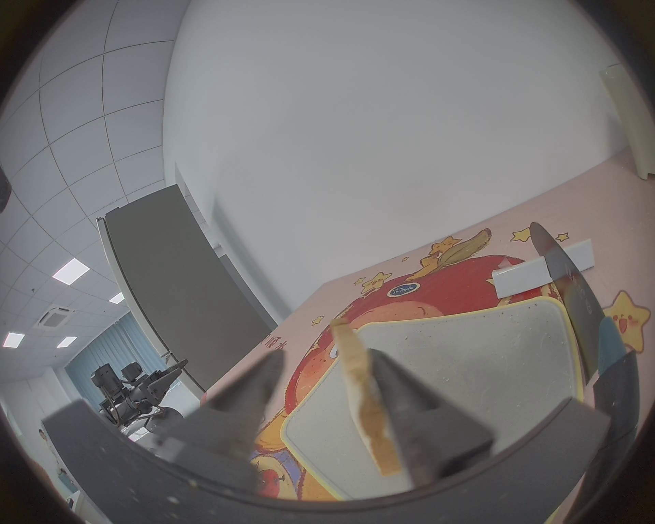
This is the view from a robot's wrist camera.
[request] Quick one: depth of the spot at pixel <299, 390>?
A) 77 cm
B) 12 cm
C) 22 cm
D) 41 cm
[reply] C)
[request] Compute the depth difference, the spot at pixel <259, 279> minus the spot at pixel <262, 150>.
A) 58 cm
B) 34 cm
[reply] A)
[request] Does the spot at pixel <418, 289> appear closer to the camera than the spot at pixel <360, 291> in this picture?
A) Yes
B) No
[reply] A)
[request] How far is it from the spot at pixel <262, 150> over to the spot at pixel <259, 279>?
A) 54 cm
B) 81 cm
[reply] B)
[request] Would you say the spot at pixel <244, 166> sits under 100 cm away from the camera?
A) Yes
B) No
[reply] A)
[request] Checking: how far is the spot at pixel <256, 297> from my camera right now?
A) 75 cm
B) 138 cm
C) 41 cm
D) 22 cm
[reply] B)
